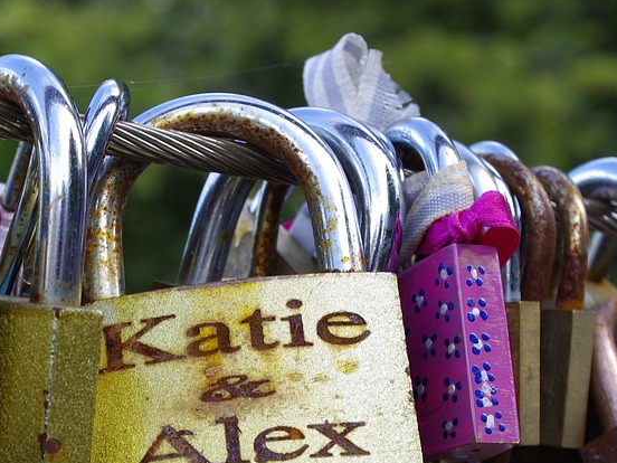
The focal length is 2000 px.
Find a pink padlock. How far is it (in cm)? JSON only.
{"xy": [458, 352], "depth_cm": 32.1}
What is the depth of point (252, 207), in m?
0.368
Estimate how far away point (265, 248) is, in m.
0.364
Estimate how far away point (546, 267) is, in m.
0.355
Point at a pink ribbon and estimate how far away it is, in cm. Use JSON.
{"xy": [474, 227], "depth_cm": 32.4}
